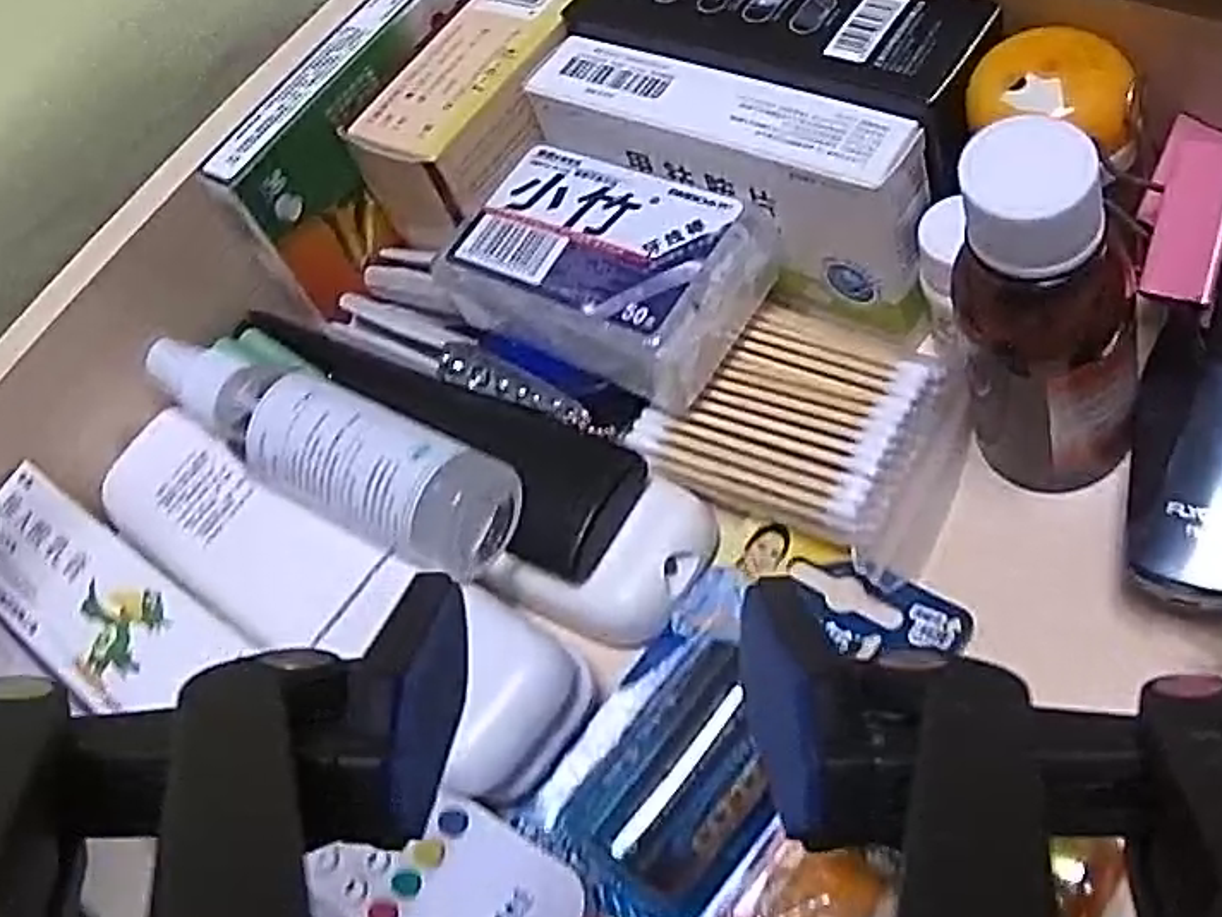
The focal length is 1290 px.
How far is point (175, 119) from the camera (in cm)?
55.9
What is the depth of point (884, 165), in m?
0.307
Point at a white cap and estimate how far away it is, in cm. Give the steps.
Location: (1030, 172)
Opposite edges: (1029, 115), (1035, 278)
Size in pixels = √((1035 - 1029)² + (278 - 115)²) = 163 px
Physical size ≈ 3.4 cm
Distance = focal length × physical size / size in pixels = 1290 × 3.4 / 163 = 26.9 cm
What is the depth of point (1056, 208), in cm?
24.3
